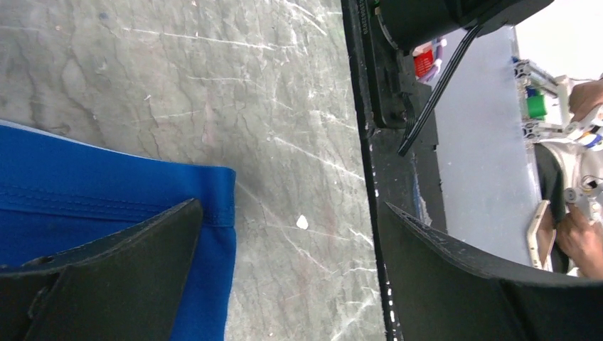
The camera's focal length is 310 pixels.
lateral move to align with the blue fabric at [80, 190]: Left: 0.083 meters
